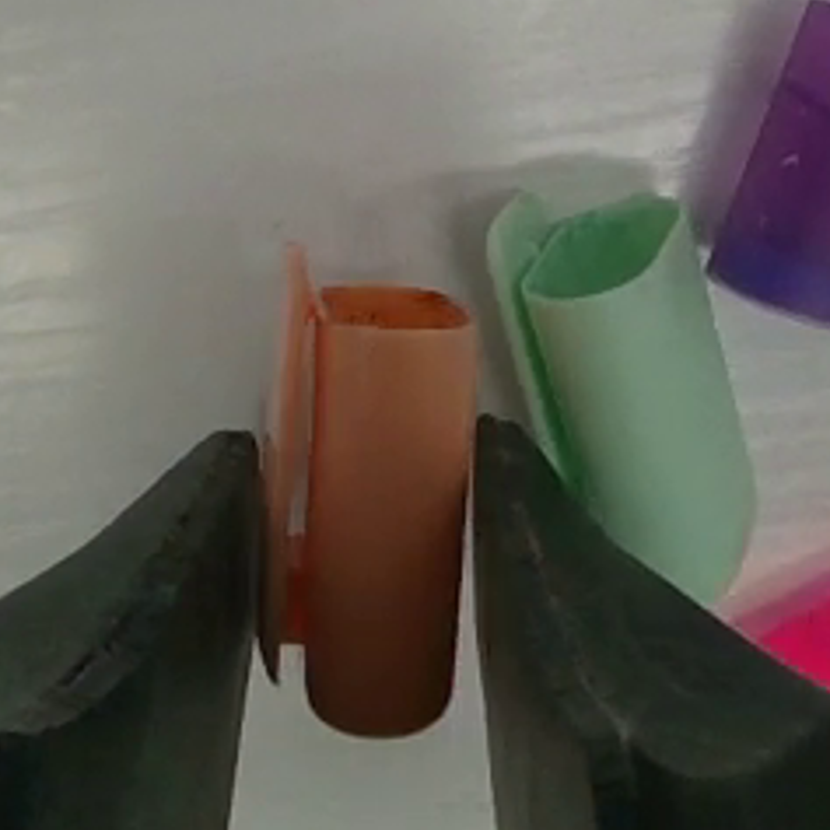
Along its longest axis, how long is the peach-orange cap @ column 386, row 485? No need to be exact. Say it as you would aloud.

Four centimetres.

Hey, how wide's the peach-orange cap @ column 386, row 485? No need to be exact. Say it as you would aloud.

Two centimetres.

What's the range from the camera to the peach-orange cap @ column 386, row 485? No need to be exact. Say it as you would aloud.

Twelve centimetres.

